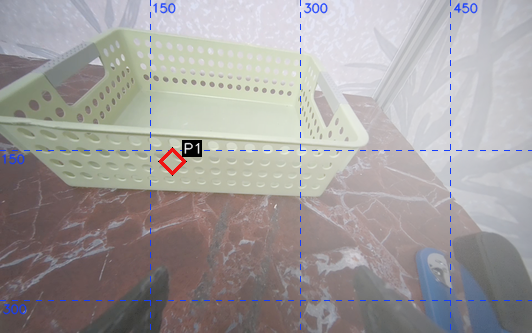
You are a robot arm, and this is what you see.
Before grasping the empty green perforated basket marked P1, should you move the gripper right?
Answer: nope
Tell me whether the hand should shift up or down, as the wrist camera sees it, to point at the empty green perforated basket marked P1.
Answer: up
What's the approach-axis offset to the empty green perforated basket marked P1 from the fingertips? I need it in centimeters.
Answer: about 8.8 cm
